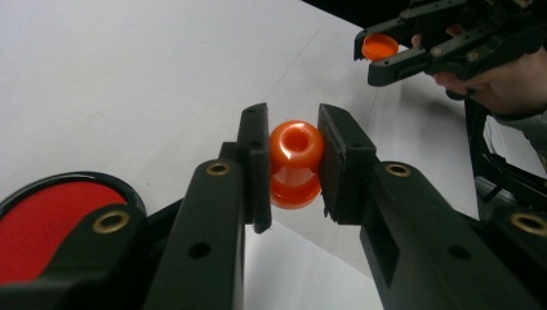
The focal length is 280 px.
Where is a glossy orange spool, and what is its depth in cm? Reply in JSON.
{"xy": [294, 138], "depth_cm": 10.2}
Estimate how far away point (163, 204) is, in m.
0.161
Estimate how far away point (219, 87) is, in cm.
23.8
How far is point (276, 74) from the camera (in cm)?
27.2
